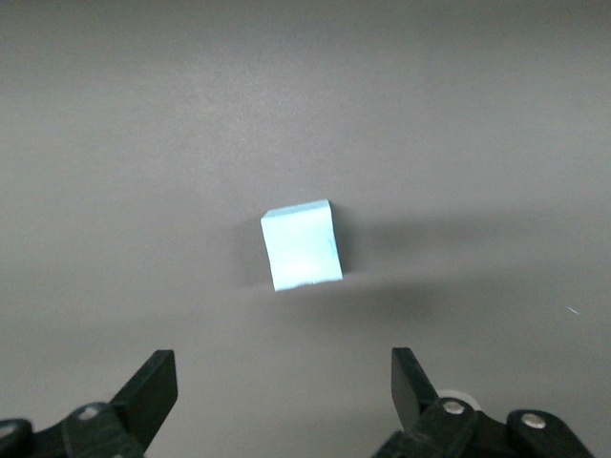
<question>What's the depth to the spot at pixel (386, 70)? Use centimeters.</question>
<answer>Depth: 33.0 cm.</answer>
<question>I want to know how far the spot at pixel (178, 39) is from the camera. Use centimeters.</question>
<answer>Close to 33.1 cm.</answer>
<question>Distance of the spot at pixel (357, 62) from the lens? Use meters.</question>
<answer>Estimated at 0.330 m.</answer>
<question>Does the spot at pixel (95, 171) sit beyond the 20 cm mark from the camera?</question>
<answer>Yes</answer>
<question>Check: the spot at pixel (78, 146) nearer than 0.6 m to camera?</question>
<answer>Yes</answer>
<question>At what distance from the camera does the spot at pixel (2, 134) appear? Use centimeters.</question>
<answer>Its depth is about 35.0 cm.</answer>
